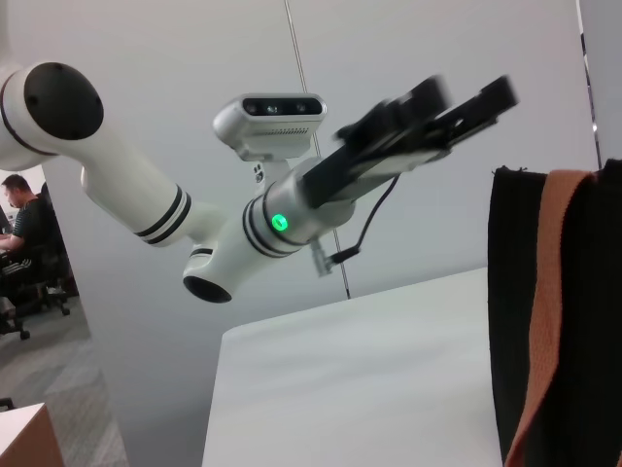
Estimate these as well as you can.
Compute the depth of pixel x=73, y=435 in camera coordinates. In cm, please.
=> 234.3
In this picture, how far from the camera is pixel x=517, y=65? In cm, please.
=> 83.2
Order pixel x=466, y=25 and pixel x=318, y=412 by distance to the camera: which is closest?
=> pixel x=318, y=412
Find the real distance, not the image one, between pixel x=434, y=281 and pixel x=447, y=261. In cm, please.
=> 4.4
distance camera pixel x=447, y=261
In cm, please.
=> 87.8
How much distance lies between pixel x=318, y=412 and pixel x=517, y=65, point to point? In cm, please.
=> 56.7
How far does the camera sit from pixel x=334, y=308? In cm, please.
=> 82.0
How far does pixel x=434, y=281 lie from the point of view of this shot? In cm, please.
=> 85.4
